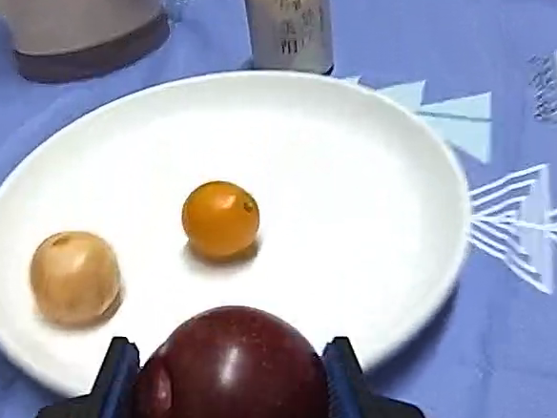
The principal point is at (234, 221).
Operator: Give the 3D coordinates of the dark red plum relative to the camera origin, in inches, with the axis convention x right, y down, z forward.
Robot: [0.0, 1.5, 4.1]
